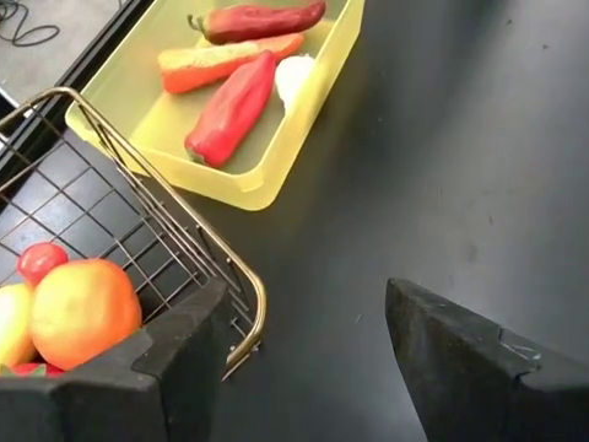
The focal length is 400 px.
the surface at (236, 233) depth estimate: 13 inches
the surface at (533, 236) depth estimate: 11 inches
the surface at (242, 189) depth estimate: 11 inches
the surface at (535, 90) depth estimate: 14 inches
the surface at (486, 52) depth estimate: 15 inches
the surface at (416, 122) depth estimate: 14 inches
